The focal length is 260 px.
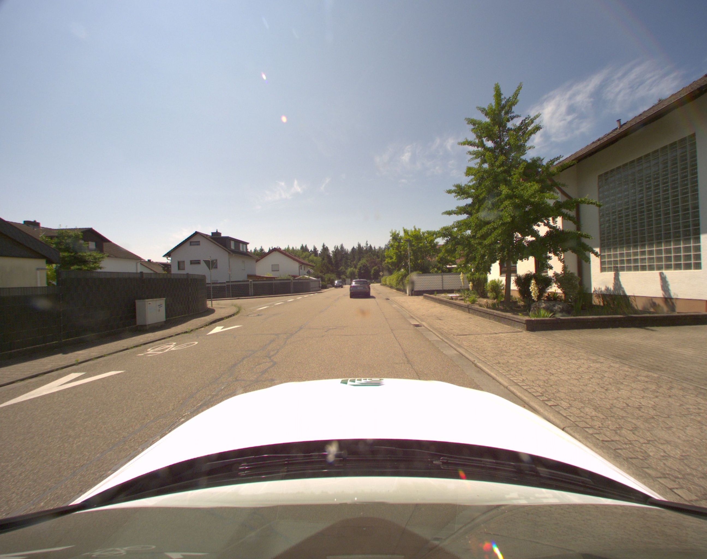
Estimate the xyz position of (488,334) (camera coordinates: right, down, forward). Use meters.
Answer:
(3.30, 1.41, 6.72)

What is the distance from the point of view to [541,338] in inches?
237

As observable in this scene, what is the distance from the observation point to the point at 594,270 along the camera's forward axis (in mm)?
11332

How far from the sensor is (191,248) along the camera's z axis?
1397 inches

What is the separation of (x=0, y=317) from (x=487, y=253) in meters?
13.5

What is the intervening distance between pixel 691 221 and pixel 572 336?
6.37 metres

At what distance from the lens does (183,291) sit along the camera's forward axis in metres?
11.7

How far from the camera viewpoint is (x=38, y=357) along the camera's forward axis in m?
5.94

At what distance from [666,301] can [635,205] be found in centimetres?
347

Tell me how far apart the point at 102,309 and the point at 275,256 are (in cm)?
4578

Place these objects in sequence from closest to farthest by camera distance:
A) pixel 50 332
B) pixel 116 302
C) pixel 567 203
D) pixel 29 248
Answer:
pixel 50 332 < pixel 116 302 < pixel 567 203 < pixel 29 248

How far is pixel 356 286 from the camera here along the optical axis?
71.6ft

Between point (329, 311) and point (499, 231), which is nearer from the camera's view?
point (499, 231)

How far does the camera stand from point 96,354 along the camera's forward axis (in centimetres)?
615

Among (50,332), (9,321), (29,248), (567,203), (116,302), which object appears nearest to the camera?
(9,321)

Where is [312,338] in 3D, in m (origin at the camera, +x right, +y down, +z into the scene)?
(-1.20, 1.55, 6.89)

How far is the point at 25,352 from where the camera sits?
6078 millimetres

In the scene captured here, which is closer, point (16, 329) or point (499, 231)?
point (16, 329)

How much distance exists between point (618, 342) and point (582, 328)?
131 cm

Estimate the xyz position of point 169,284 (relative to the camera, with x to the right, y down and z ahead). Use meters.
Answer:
(-7.73, 0.27, 10.83)

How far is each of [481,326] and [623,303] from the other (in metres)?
4.98

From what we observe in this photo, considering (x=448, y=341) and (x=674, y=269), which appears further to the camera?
(x=674, y=269)

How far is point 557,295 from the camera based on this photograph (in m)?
11.3
